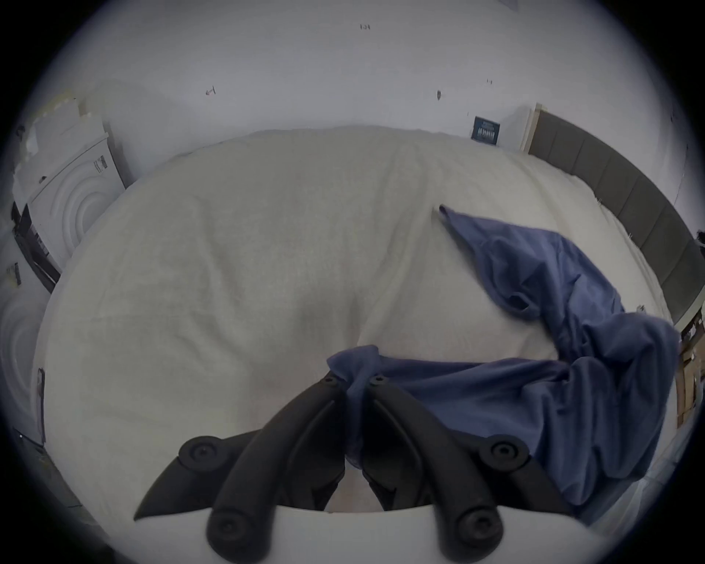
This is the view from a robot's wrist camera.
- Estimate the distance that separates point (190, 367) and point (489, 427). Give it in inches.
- about 8.7 inches
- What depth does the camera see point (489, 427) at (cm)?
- about 9.6 centimetres
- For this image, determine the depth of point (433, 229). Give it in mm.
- about 222 millimetres
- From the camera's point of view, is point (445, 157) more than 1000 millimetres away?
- no
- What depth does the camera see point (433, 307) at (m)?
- about 0.161 metres
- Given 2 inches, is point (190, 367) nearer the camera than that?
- no
